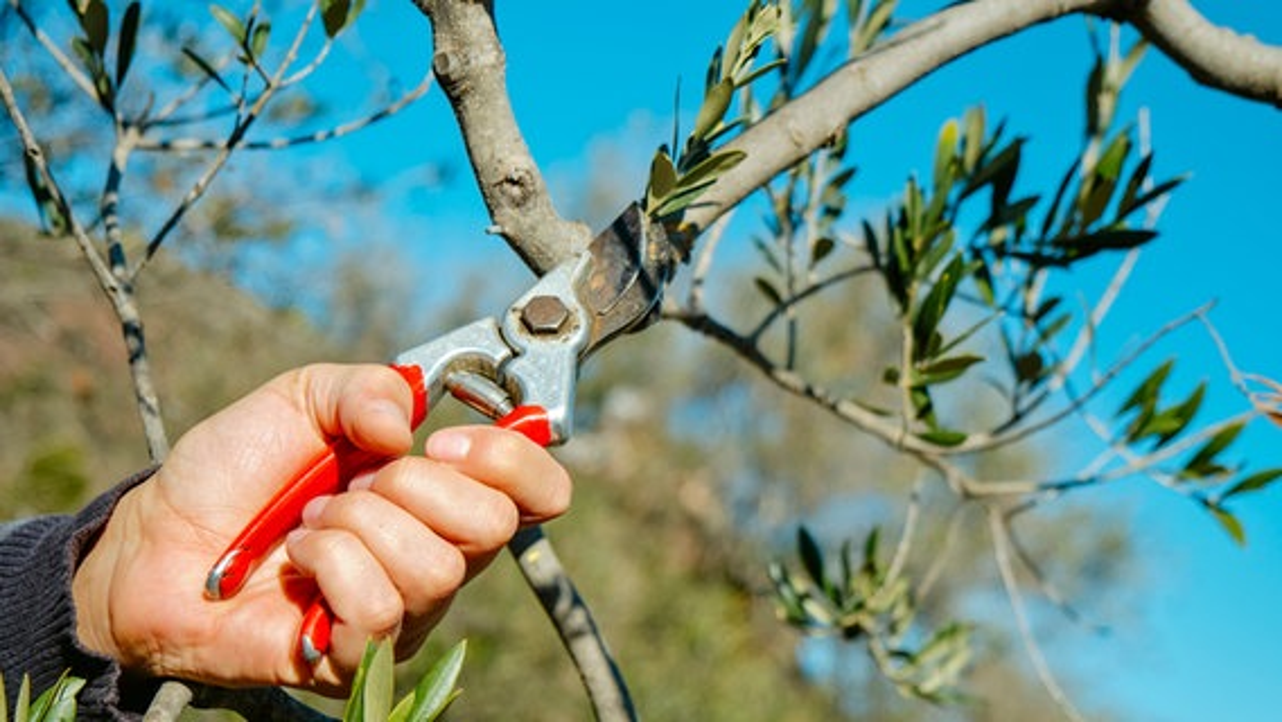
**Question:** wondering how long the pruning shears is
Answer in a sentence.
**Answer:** The overall length of the pruning shears works out to 7.5 in.

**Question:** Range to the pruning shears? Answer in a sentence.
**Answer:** The estimated depth of the pruning shears from the camera is 24.8 in.

